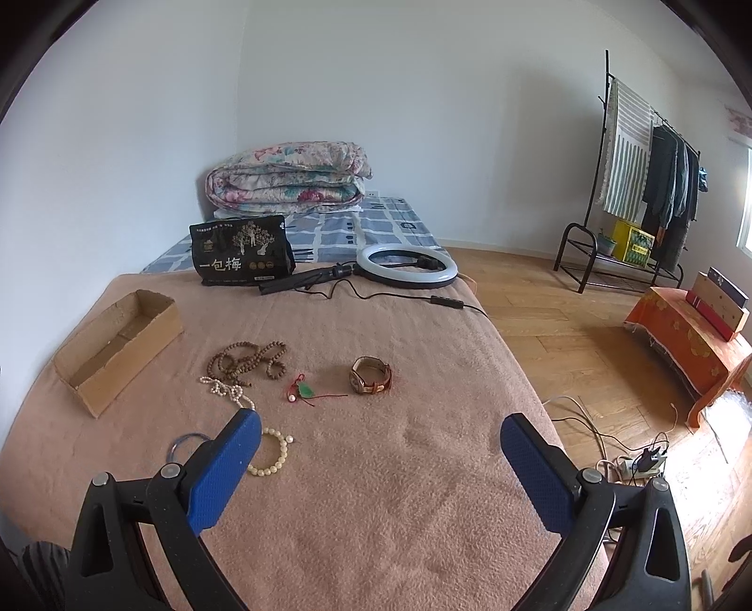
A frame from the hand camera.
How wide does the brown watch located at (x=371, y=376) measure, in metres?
0.059 m or so.
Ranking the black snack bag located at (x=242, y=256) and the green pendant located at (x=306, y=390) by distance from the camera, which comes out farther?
The black snack bag is further away.
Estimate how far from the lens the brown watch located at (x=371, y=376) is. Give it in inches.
Roughly 15.9 in from the viewpoint.
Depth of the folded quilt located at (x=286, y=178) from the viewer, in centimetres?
Looks like 109.1 cm.
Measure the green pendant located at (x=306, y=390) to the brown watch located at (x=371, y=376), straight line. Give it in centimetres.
It comes to 9.3 cm.
